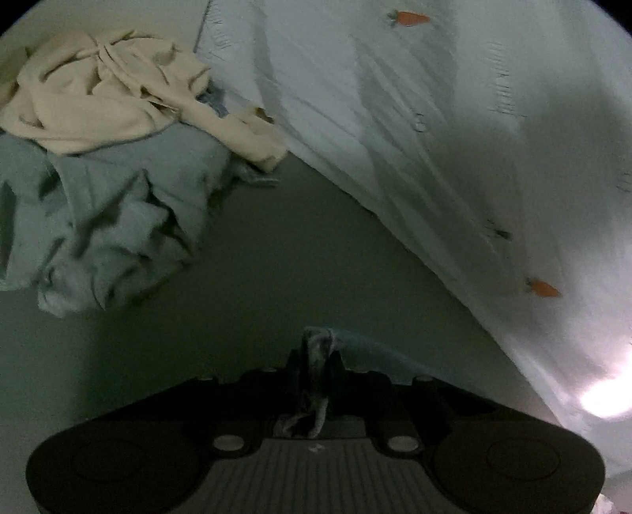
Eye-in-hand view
For this image, determine the depth of point (346,187). Measure in centimetres.
Approx. 48.1 centimetres.
Compare the depth of point (290,115) and point (66,286). Which is farther?
Point (290,115).
Check if point (442,367) is closer to camera than point (142,392).
No.
Tell me the distance from the viewpoint to point (245,86). Measure in centimetres.
Approx. 42.4 centimetres.
Could you check if point (381,82) is closer to the camera than 20 centimetres?
No.
what's the real distance point (142,392) to point (442,367)
Measure in centimetres.
Approx. 34.3 centimetres.
